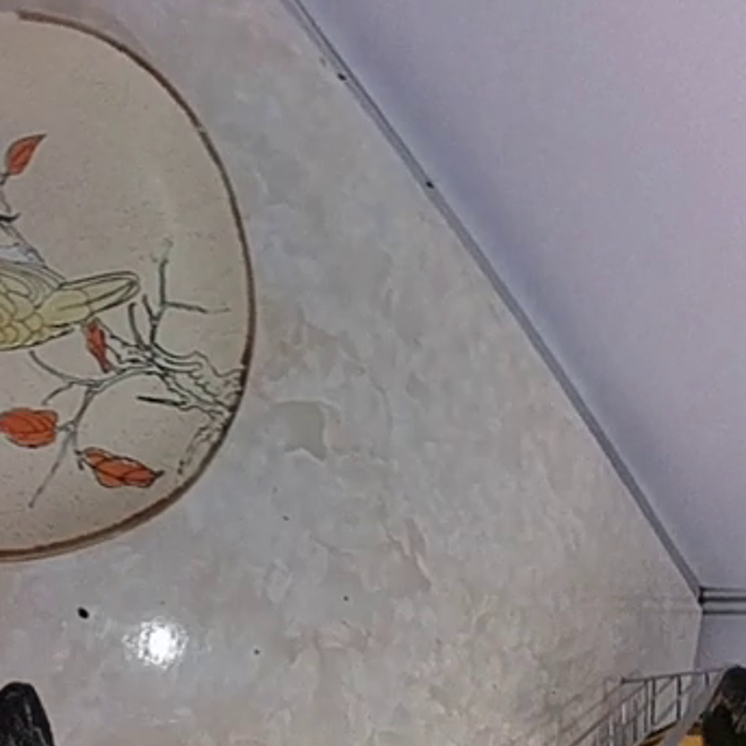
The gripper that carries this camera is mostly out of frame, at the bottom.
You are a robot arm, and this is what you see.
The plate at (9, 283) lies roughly 223 millimetres from the fingertips.
